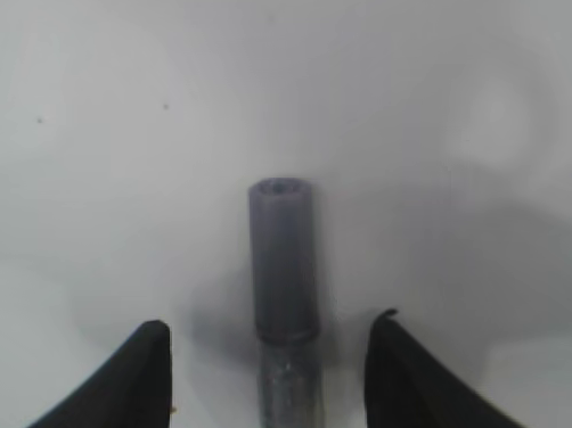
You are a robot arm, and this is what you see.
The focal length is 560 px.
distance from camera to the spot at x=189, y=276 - 12.4 cm.
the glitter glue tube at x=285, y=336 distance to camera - 11.1 cm.
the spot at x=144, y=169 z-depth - 11.6 cm.
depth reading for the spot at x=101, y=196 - 12.0 cm.
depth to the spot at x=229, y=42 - 10.4 cm.
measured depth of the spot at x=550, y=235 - 10.8 cm.
